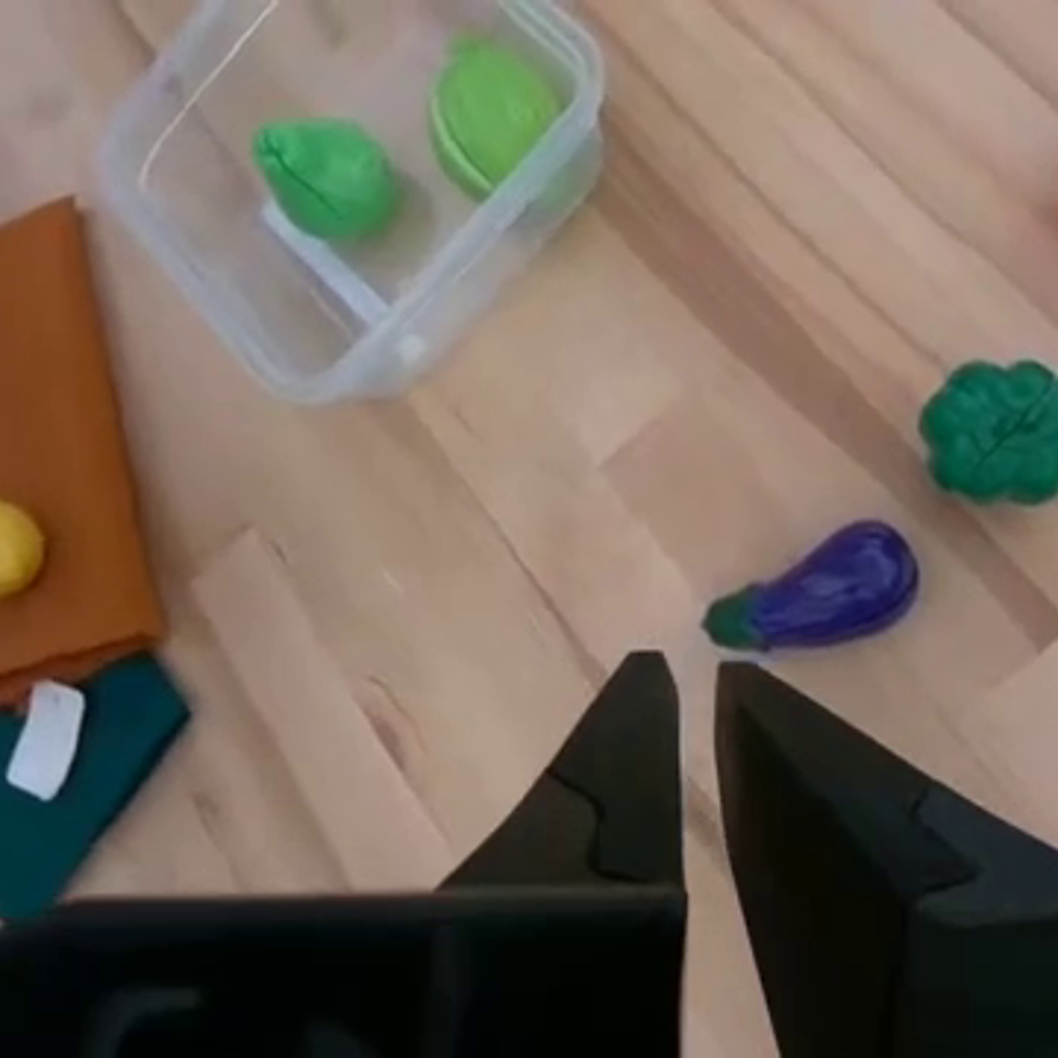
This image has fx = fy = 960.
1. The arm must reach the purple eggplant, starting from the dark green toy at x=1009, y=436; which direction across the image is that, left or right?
left
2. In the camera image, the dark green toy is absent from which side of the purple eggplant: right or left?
left
